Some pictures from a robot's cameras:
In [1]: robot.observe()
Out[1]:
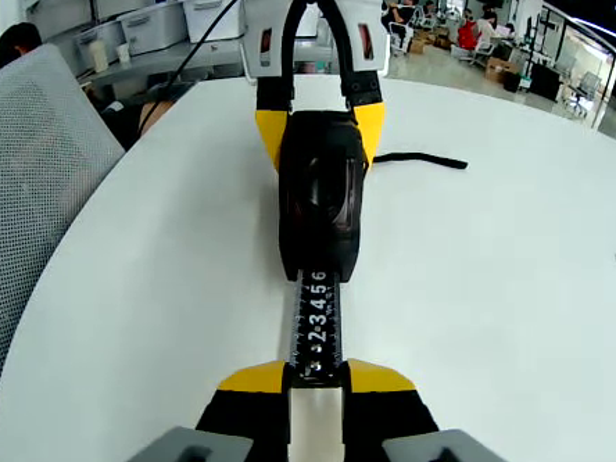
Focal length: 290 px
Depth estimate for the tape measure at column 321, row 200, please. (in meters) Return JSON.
{"answer_m": 0.147}
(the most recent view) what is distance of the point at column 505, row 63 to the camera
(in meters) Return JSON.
{"answer_m": 3.111}
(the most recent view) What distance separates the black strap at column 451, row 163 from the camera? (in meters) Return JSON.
{"answer_m": 0.273}
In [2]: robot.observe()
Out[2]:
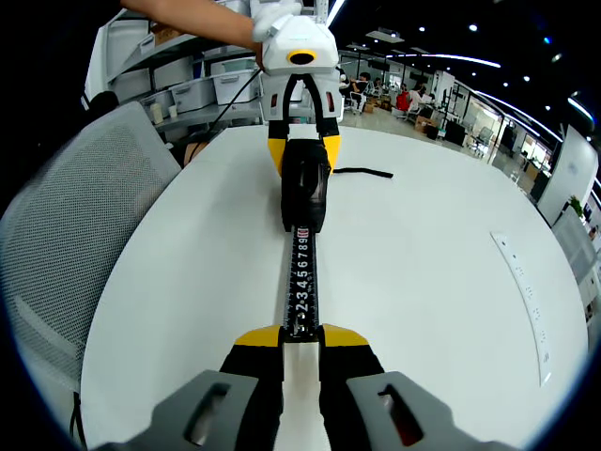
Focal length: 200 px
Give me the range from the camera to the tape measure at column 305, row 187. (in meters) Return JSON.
{"answer_m": 0.175}
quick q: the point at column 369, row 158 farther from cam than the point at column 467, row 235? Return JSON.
{"answer": true}
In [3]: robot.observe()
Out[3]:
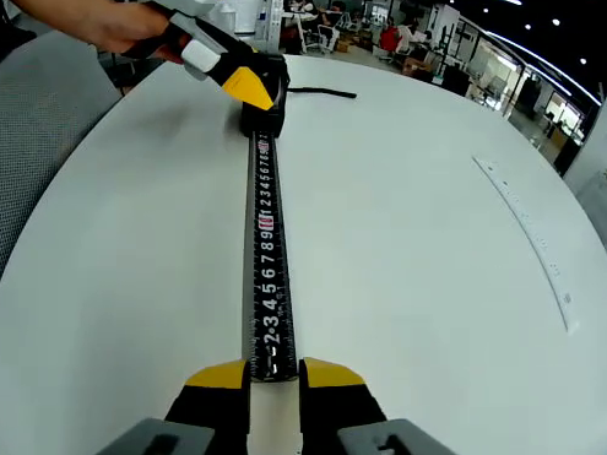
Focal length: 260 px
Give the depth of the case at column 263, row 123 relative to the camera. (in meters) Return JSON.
{"answer_m": 0.243}
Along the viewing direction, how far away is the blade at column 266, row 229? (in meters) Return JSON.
{"answer_m": 0.169}
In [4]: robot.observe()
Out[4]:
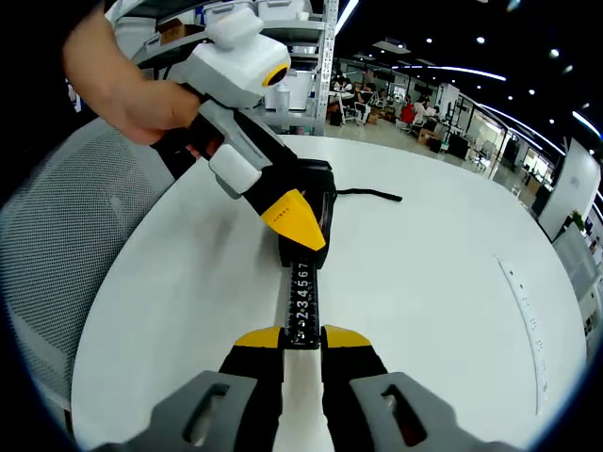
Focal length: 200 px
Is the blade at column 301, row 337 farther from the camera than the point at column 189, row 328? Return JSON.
{"answer": false}
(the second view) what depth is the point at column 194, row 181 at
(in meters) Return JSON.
{"answer_m": 0.291}
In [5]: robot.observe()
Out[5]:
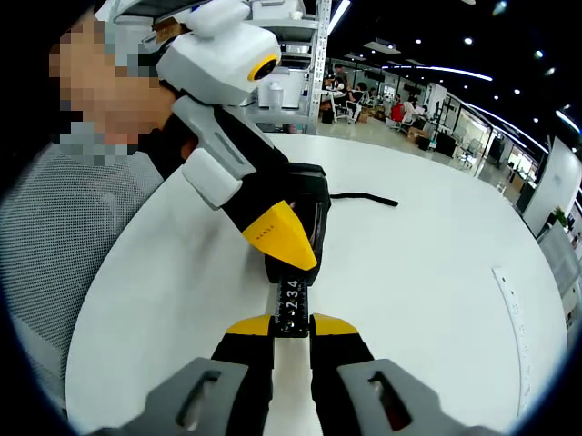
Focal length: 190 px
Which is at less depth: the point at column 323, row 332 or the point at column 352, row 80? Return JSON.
{"answer": "point at column 323, row 332"}
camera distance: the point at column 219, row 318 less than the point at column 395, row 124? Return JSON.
{"answer": true}
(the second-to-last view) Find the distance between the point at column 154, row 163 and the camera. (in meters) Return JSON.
{"answer_m": 0.268}
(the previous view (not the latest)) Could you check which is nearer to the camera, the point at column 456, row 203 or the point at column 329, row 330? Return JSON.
{"answer": "point at column 329, row 330"}
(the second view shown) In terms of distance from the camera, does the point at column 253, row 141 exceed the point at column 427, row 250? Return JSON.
{"answer": true}
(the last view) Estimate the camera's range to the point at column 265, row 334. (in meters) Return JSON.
{"answer_m": 0.079}
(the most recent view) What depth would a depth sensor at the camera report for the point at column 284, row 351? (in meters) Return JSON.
{"answer_m": 0.121}
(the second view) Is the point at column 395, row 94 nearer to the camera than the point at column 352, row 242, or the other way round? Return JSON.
{"answer": "point at column 352, row 242"}
